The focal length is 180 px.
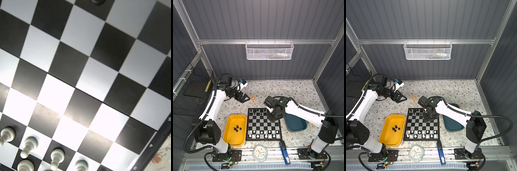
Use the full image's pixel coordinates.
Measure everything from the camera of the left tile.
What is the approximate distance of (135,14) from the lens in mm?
165

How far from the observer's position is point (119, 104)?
18.4 centimetres

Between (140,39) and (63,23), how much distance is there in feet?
0.236

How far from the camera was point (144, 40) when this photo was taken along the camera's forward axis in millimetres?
169

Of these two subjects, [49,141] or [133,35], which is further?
[49,141]

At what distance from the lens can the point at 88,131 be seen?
0.193m

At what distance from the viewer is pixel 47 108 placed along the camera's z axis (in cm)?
19.1

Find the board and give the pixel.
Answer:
(59, 67)

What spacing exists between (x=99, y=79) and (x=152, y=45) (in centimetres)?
5.5

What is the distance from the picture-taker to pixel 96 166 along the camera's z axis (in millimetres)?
202

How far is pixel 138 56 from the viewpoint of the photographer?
0.172 meters

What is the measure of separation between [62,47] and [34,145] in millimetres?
107

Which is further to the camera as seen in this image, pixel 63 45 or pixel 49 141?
pixel 49 141

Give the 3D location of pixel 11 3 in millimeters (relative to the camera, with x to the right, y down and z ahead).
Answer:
(-69, -70, 171)

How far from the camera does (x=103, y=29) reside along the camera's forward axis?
170mm

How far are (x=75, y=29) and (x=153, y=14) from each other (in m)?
0.069

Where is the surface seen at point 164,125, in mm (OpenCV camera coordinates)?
(80, 39, 185)

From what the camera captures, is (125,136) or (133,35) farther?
(125,136)
